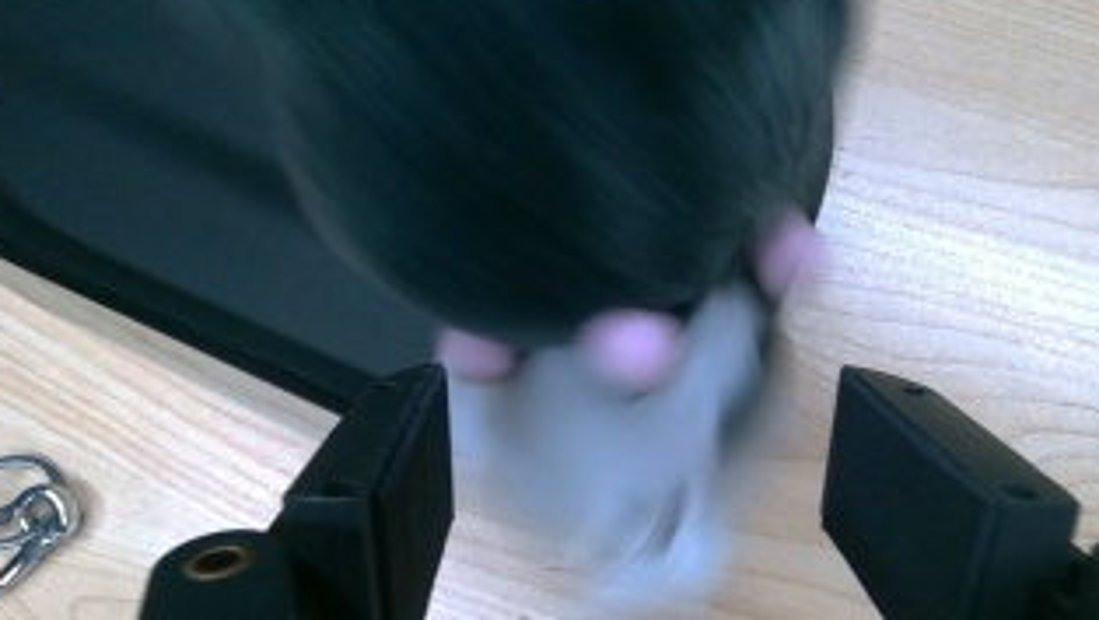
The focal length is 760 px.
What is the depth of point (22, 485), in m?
0.23
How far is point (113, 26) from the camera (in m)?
0.24
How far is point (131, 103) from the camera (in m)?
0.24
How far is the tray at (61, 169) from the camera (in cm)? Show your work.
Physical size ≈ 9.0 cm
Edges: (73, 291), (196, 32)
Apparent size = √((196 − 73)² + (291 − 32)²) = 287 px
Distance from the camera = focal length × physical size ÷ apparent size = 760 × 9.0 ÷ 287 = 23.8 cm
